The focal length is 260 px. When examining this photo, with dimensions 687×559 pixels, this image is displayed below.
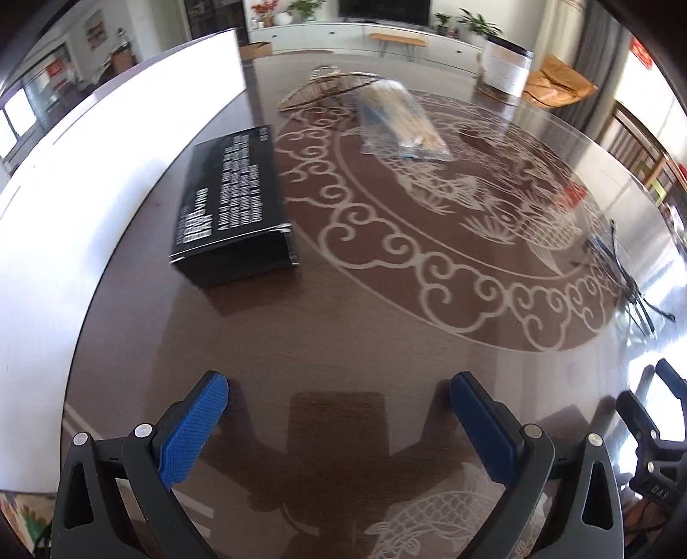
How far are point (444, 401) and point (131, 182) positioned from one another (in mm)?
258

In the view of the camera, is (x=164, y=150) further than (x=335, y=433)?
Yes

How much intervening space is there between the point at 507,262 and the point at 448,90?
0.312 meters

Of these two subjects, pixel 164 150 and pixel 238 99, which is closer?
pixel 164 150

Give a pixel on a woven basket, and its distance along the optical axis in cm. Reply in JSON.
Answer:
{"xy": [329, 83], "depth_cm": 20.5}

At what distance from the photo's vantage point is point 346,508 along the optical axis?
0.294ft

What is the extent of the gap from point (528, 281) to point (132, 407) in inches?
9.79

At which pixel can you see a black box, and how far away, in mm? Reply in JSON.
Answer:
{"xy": [231, 202], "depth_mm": 116}

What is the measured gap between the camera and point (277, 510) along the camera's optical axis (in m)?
0.089

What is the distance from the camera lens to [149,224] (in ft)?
0.522

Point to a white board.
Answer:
(85, 172)

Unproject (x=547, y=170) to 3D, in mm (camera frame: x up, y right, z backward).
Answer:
(141, 233, -196)

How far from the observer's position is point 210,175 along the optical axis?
0.415 ft

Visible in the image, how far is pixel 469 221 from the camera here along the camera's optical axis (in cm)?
15.5

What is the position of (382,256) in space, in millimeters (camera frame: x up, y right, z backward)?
(23, 25, -142)

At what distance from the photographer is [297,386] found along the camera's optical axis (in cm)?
11.4

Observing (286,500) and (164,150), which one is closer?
(286,500)

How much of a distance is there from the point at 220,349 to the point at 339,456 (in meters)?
0.076

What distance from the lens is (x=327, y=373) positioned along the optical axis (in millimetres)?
117

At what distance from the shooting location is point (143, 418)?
0.104 meters
